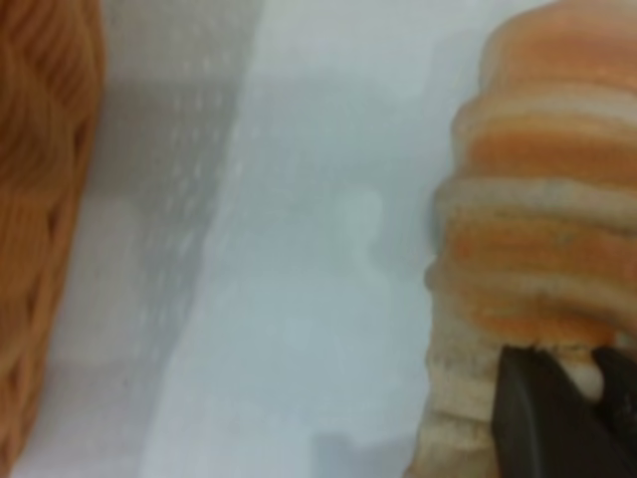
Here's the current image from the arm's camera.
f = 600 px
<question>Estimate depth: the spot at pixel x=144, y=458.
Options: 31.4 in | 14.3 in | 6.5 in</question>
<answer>6.5 in</answer>
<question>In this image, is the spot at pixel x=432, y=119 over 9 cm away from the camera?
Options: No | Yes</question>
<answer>Yes</answer>
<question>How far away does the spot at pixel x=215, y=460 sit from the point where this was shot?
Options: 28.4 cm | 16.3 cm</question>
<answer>16.3 cm</answer>
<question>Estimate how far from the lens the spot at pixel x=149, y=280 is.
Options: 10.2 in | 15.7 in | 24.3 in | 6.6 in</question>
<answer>6.6 in</answer>
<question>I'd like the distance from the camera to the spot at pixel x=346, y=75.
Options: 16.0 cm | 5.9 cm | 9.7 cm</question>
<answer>16.0 cm</answer>
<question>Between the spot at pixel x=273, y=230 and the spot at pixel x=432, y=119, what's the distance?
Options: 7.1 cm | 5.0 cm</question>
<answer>5.0 cm</answer>
